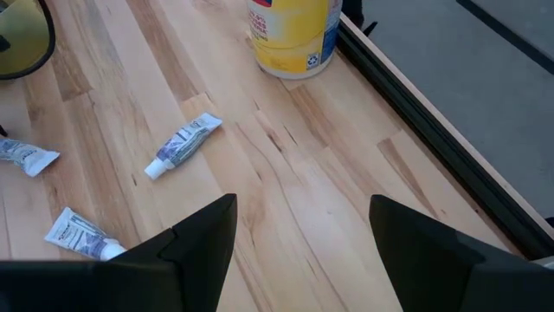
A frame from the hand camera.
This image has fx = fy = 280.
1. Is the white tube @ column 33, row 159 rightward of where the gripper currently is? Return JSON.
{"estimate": false}
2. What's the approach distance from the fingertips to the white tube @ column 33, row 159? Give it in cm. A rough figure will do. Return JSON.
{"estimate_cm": 20}
